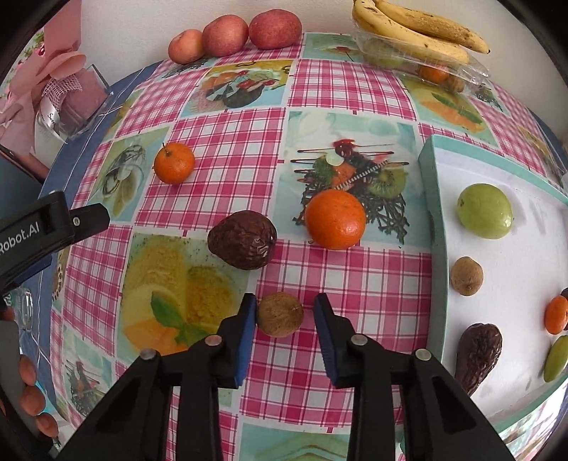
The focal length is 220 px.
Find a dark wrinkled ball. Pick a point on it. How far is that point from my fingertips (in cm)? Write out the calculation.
Where the fingertips would meet: at (284, 303), depth: about 12.9 cm
Dark wrinkled ball: at (243, 239), depth: about 11.8 cm
Forward = object depth - fingertip depth = 11.8 - 12.9 = -1.1 cm
Right of the fingertips: about -2.3 cm
Down from the fingertips: about -3.9 cm
Straight-line distance = sqrt(forward^2 + right^2 + down^2) = sqrt((-1.1)^2 + (-2.3)^2 + (-3.9)^2) = 4.7 cm
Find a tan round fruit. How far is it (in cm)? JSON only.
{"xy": [280, 312], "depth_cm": 10.8}
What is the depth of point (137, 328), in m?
0.136
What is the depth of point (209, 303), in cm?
13.6
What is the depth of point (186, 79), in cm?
21.9
